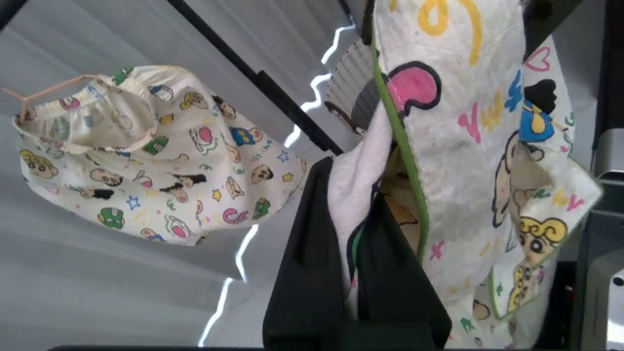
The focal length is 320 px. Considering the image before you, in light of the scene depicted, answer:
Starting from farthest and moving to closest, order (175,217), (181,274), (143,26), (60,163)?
(181,274)
(143,26)
(175,217)
(60,163)

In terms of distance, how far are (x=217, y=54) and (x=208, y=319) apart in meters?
1.19

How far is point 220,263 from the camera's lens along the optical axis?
4.814 feet

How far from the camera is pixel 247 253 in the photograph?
1536mm

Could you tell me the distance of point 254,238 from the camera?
155.5 cm

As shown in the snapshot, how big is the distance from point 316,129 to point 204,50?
0.73 m

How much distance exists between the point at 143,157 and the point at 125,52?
0.75 meters

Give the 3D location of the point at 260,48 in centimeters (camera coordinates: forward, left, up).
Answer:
(149.7, 23.8, 61.5)

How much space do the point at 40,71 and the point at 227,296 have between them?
3.661 feet

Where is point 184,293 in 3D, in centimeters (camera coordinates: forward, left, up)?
(134.6, 54.0, -49.9)

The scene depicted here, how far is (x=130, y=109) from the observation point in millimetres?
465

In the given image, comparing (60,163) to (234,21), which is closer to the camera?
(60,163)

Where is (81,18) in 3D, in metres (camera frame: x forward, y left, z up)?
(0.962, 0.708, 0.493)

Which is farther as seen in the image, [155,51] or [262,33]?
[262,33]

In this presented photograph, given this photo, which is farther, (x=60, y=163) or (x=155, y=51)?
(x=155, y=51)

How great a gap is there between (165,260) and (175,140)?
920 millimetres

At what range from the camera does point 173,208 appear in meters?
0.63

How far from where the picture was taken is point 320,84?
1.83 metres

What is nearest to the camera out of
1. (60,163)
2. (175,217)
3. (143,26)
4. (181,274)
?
(60,163)

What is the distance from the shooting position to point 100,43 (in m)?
0.99

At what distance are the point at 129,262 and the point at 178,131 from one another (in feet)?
2.92

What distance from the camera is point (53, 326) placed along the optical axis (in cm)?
99.7

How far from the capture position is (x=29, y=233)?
92.3 cm
